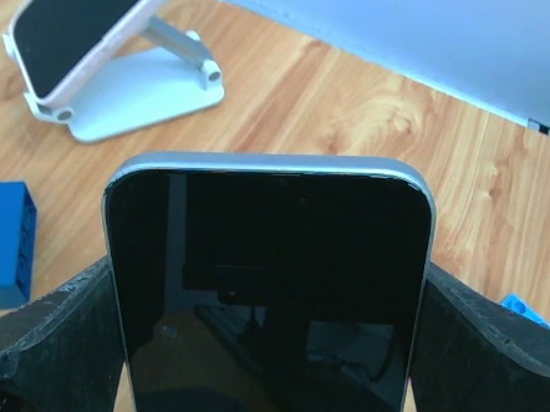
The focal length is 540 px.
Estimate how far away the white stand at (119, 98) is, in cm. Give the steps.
Actual span ~ 10.8 cm
Edges: (69, 129), (206, 47)
Apparent span = sqrt((206 - 69)**2 + (129 - 47)**2) = 160 px
Depth = focal length * actual span / apparent span = 540 * 10.8 / 160 = 36.5 cm
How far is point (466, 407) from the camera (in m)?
0.10
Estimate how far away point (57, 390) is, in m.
0.09
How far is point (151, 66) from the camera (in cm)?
39.2
